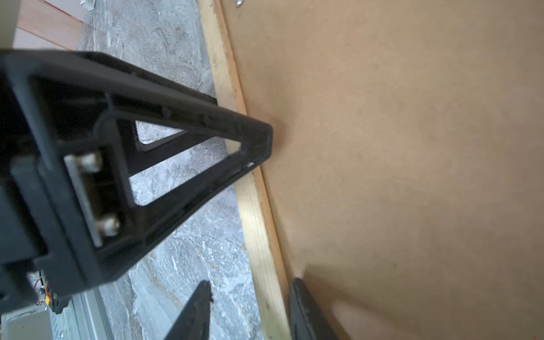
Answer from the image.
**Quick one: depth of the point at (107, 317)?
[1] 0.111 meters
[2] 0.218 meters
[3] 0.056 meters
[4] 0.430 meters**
[2]

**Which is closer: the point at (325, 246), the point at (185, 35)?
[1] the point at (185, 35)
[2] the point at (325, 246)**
[2]

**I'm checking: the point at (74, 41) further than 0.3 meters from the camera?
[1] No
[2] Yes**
[2]

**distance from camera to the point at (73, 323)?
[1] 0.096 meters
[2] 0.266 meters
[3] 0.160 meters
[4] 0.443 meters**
[2]

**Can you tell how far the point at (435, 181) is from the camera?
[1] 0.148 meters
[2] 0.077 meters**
[2]

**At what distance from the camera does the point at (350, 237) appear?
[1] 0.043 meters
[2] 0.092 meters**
[2]

